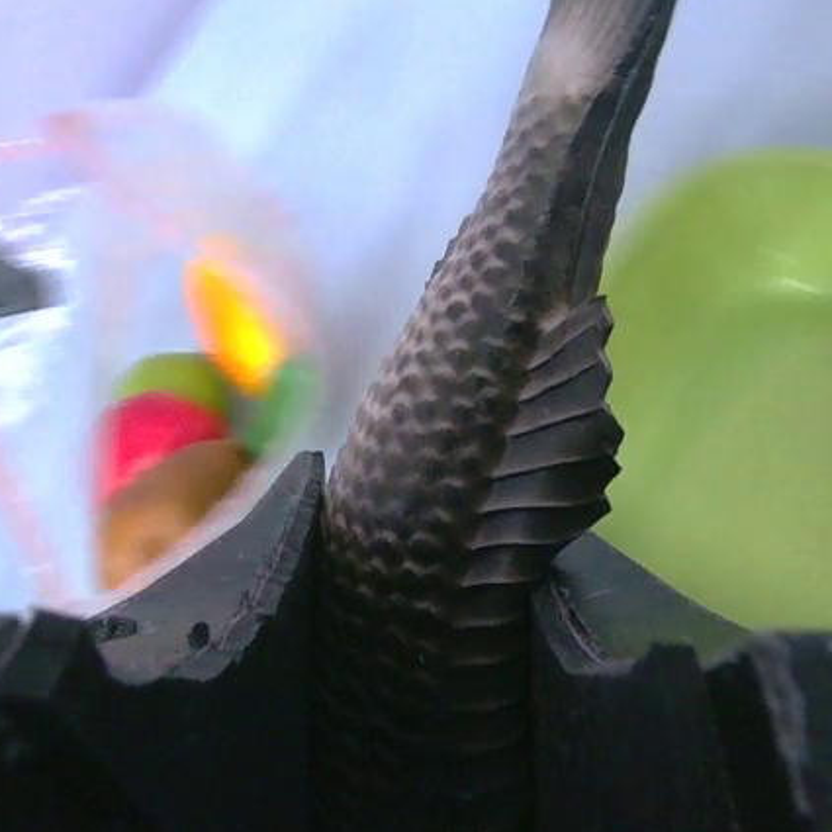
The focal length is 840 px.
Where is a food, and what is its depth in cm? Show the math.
Position in the image: (157, 508)
Edge pixels: (98, 556), (237, 445)
Span in pixels = sqrt((237 - 98)^2 + (556 - 445)^2) = 178 px
True span: about 8.9 cm
Distance = focal length * true span / span in pixels = 840 * 8.9 / 178 = 42.0 cm
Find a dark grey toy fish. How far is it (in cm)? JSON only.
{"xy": [474, 466], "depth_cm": 8.9}
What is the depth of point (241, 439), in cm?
46.3
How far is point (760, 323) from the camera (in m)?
0.42
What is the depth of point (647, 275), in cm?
39.9
